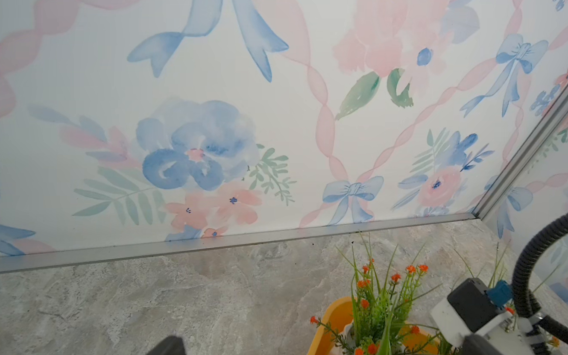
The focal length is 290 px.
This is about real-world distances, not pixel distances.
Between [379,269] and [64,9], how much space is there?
52.6 centimetres

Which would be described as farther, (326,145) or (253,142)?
(326,145)

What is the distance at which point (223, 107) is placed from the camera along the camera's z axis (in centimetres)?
38.6

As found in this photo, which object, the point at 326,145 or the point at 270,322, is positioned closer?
the point at 270,322

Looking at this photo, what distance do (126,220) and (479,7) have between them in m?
0.61

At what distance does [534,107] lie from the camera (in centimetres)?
60.1

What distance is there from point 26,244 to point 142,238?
124 mm

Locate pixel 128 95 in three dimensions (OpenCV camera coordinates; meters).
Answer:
(-0.167, -0.084, 0.346)

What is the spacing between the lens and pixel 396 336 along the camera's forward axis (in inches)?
10.47

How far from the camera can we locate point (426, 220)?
674 millimetres

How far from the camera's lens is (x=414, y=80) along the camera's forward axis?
0.46 metres

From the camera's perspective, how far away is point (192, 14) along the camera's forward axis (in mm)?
320

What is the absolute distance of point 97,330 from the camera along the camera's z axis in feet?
1.14

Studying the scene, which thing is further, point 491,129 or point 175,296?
point 491,129

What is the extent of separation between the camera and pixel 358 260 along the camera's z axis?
1.689ft

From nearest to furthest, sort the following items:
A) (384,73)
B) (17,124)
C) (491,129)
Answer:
(17,124) < (384,73) < (491,129)

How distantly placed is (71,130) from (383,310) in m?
0.38

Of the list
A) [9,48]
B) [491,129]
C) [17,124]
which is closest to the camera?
[9,48]

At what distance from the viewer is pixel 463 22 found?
0.42 m

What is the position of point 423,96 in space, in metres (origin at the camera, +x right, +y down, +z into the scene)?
(0.249, -0.134, 0.480)

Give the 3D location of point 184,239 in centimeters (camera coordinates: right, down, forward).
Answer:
(-15.4, 9.3, 48.5)

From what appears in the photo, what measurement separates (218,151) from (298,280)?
0.725 feet

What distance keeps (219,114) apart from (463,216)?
0.70 m
